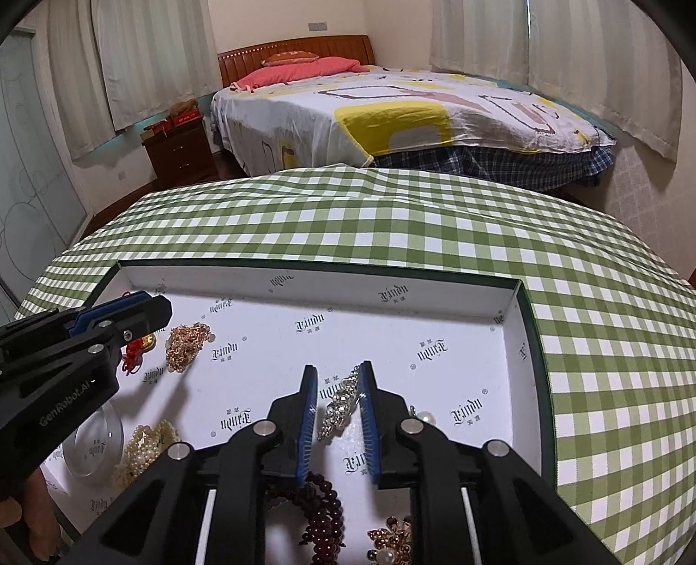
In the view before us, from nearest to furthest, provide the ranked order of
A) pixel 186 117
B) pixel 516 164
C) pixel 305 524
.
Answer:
pixel 305 524 → pixel 516 164 → pixel 186 117

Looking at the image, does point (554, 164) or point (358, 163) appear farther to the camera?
point (554, 164)

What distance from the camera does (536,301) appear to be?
0.177 metres

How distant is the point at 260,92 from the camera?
116.3 centimetres

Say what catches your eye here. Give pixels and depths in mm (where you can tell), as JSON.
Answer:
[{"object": "dark red bead bracelet", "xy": [324, 519]}, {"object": "clear round dish", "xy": [93, 445]}, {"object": "shallow white-lined box", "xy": [527, 357], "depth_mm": 122}, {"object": "small pearl earring", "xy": [427, 418]}]

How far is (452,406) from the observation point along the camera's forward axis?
131mm

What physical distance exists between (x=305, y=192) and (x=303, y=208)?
6.6 cm

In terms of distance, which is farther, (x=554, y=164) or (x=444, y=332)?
(x=554, y=164)

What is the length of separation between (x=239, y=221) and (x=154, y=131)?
1.902 meters

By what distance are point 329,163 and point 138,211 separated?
14.84 inches

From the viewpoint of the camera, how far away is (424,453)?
2.49 inches

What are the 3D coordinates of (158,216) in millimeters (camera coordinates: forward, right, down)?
(317, -257, -96)

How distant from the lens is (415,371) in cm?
14.8

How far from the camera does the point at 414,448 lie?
0.222 ft

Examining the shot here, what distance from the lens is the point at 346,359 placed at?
6.18 inches

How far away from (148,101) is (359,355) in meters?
2.400

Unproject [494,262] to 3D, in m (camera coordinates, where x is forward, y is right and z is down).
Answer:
(0.208, 0.119, -0.018)

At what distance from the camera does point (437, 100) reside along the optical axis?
463 mm
